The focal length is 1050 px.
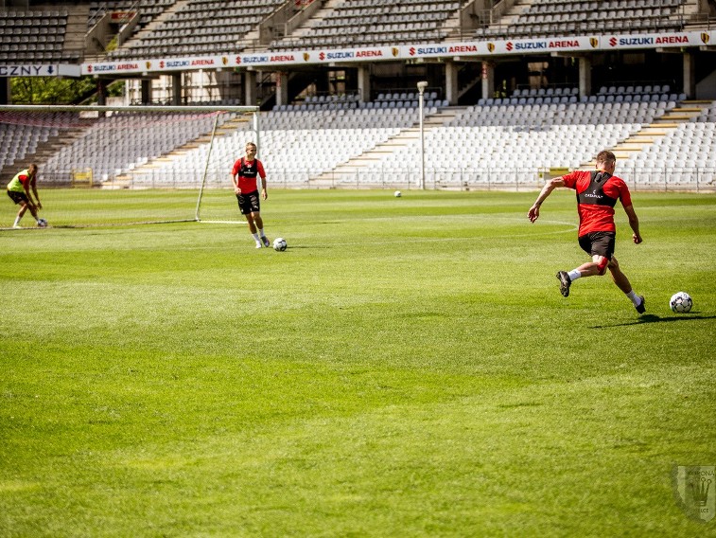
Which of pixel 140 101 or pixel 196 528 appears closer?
pixel 196 528

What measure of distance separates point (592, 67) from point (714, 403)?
159 ft

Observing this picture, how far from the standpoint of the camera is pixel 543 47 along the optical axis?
161 ft

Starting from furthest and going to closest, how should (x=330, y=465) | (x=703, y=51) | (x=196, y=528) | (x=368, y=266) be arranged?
(x=703, y=51)
(x=368, y=266)
(x=330, y=465)
(x=196, y=528)

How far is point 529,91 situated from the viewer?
53.9 meters

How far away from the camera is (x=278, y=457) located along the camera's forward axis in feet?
19.9

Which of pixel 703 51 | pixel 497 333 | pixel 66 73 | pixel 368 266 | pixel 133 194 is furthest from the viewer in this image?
pixel 66 73

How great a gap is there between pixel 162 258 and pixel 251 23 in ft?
149

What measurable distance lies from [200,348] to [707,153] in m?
36.7

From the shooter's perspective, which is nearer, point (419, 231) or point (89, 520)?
point (89, 520)

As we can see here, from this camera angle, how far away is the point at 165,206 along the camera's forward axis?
33.9 m

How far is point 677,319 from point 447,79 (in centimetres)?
4496

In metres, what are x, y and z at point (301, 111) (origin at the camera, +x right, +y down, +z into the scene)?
(-3.13, -8.70, 57.83)

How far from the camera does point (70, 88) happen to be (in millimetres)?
73004

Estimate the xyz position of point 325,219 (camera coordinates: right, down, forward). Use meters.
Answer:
(-0.85, -1.31, 27.71)

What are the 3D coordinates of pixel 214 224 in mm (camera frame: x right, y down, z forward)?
(-3755, -1149, 27319)

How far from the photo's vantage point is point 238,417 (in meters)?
7.04

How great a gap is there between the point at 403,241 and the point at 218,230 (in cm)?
605

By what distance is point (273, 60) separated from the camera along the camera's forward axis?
55.5 meters

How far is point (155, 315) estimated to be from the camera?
1149 centimetres

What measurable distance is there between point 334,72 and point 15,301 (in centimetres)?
5046

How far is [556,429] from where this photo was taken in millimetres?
6556

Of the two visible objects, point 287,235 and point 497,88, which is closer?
point 287,235
